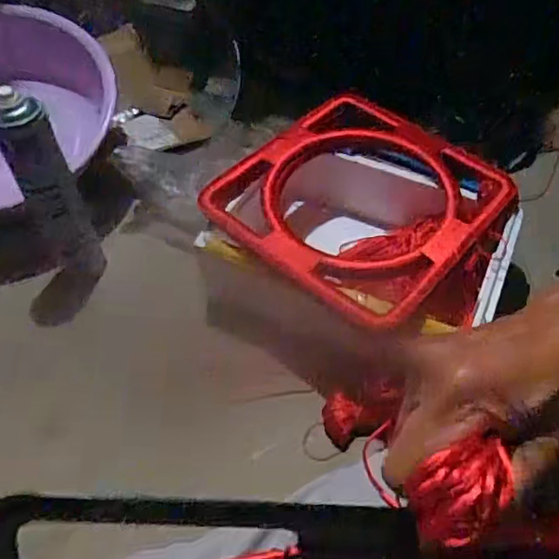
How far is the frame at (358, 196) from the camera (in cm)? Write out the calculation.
Endpoints: (208, 184), (492, 318)
Real size ≈ 43.5 cm
Size in the image = √((492 − 208)² + (318 − 184)²) = 314 px
Focal length ≈ 580 px
Depth = focal length × real size / size in the image = 580 × 43.5 / 314 = 80.4 cm
